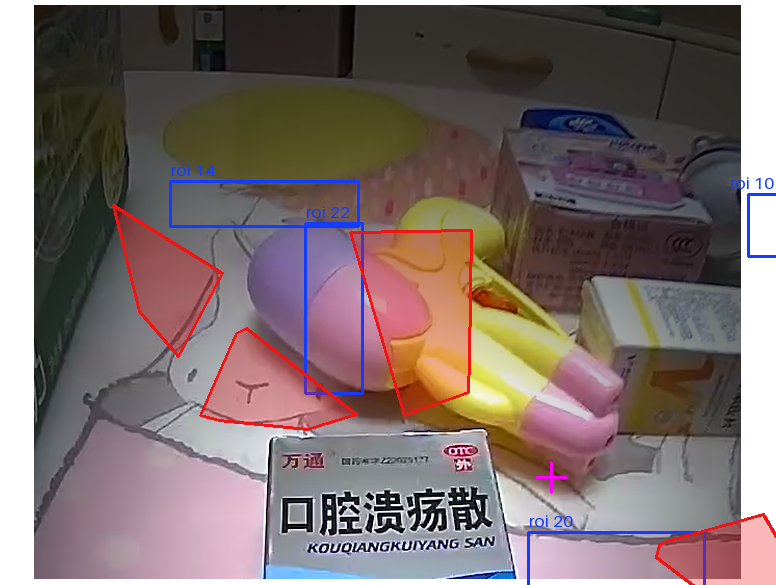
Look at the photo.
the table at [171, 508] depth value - 0.200 metres.
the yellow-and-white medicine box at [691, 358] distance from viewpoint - 0.209 metres.
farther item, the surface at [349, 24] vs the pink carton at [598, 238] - The surface at [349, 24].
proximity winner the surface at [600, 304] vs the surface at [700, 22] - The surface at [600, 304].
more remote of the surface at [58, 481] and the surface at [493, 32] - The surface at [493, 32].
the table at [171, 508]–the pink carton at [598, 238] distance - 0.164 metres.
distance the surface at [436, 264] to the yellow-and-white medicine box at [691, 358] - 0.086 metres.
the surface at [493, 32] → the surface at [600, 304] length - 1.003 metres.
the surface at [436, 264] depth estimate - 0.252 metres.
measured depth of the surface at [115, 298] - 0.276 metres.
